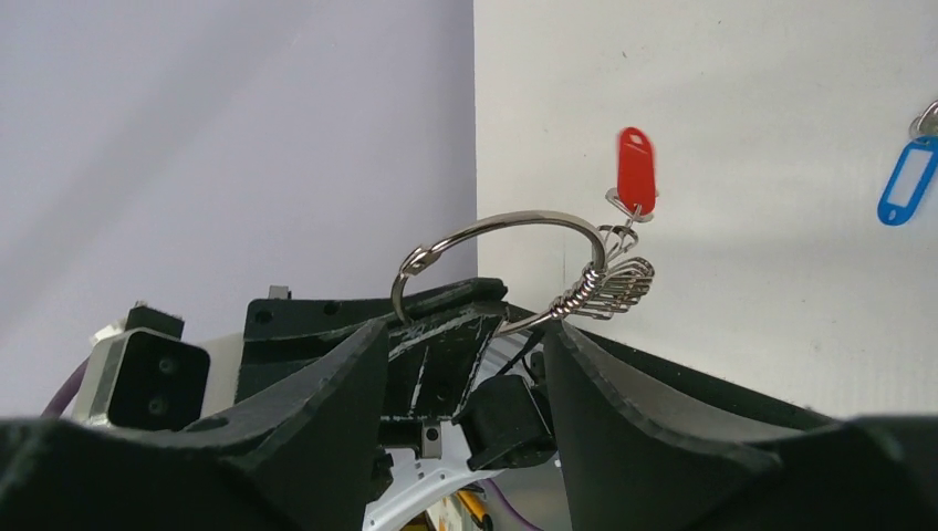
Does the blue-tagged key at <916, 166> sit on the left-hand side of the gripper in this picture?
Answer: no
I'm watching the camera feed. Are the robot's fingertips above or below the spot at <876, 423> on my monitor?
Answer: above
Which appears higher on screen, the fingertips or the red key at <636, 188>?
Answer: the red key at <636, 188>
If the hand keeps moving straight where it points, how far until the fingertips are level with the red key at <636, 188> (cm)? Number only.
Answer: 24.8
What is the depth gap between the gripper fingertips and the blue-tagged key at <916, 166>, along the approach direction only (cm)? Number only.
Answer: 12.5
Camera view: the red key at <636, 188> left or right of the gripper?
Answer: right
